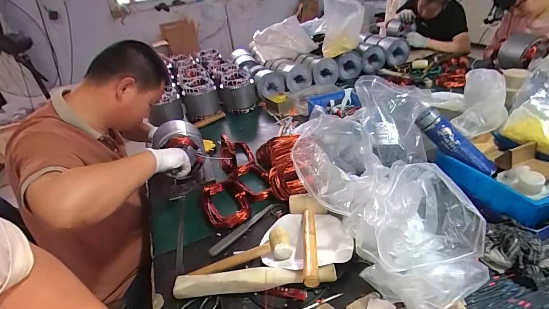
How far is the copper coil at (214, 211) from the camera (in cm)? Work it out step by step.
Edges: (200, 203), (249, 204)
True size ≈ 14.0 cm
Apparent size = sqrt((249 - 200)^2 + (204 - 203)^2) = 49 px
Focal length ≈ 300 px
Distance from the camera = focal length * true size / apparent size = 300 * 14.0 / 49 = 85.7 cm
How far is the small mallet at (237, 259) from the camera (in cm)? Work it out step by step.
Edges: (189, 275), (281, 227)
True size ≈ 23.3 cm
Apparent size = sqrt((281 - 189)^2 + (275 - 227)^2) = 104 px
Distance from the camera = focal length * true size / apparent size = 300 * 23.3 / 104 = 67.2 cm
